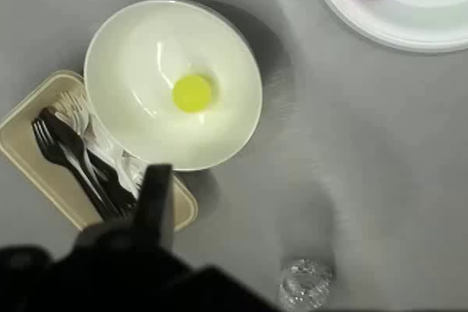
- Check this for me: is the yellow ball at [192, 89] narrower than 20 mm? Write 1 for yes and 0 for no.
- 0
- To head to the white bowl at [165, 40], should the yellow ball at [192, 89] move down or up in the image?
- up
